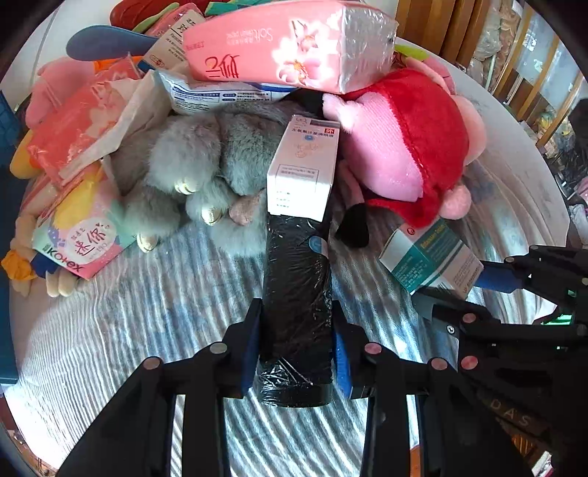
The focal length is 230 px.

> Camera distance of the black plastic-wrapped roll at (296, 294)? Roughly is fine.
110mm
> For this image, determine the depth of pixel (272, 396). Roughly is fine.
90mm
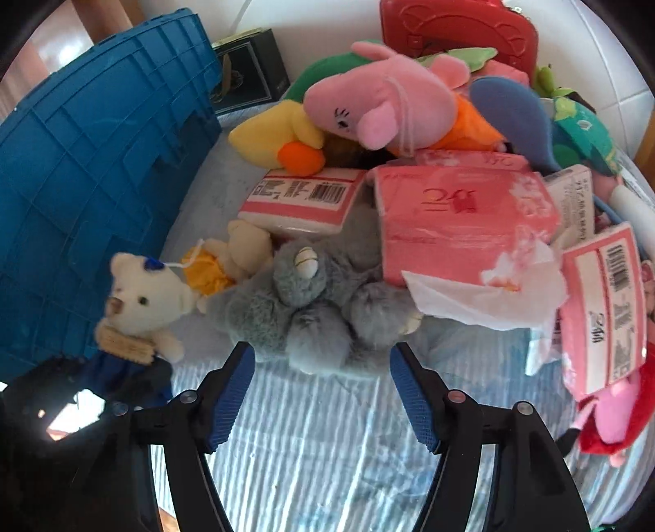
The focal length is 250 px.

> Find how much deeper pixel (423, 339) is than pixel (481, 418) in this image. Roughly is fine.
149mm
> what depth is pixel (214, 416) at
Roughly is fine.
70mm
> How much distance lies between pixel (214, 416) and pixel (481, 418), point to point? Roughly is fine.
90mm
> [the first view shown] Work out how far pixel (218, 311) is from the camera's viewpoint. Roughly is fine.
148mm
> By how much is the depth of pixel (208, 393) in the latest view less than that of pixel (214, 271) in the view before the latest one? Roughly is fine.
83mm
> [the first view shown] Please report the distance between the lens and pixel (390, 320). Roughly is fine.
140mm
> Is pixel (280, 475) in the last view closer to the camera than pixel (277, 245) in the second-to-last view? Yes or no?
no
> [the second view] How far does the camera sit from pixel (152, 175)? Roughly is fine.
243mm
